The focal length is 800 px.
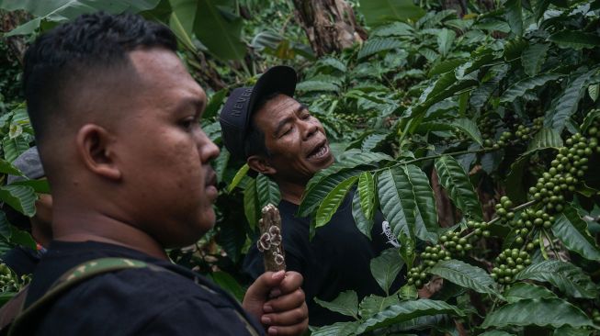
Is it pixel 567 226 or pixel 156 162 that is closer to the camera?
pixel 156 162

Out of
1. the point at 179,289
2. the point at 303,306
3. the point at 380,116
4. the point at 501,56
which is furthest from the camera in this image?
the point at 380,116

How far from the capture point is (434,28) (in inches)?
175

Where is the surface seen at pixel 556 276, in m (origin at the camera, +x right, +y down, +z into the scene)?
(0.65, 0.28, 2.04)

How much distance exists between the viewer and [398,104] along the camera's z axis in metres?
3.28

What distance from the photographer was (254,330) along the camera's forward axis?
1.31 metres

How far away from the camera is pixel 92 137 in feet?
4.35

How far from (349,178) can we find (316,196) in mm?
141

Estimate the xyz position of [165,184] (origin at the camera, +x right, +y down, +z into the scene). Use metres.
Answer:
(-0.23, 0.03, 1.36)

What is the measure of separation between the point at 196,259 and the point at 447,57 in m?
1.58

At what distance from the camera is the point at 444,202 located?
337cm

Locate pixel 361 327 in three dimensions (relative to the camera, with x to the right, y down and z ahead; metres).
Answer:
(0.15, 0.40, 2.00)

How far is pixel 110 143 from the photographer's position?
133cm

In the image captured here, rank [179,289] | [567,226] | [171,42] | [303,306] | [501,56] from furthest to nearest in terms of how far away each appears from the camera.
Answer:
[501,56] > [567,226] > [303,306] > [171,42] > [179,289]

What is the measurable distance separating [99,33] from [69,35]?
0.05 metres

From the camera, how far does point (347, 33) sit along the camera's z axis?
5676 mm

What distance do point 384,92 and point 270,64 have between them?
2.52 metres

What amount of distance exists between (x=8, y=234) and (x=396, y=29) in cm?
269

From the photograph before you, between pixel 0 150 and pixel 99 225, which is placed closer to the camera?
pixel 99 225

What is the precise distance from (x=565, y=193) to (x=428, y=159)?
1.37ft

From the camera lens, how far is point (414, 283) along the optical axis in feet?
7.34

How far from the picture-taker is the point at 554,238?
2271mm

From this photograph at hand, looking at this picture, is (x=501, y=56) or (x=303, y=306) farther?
(x=501, y=56)
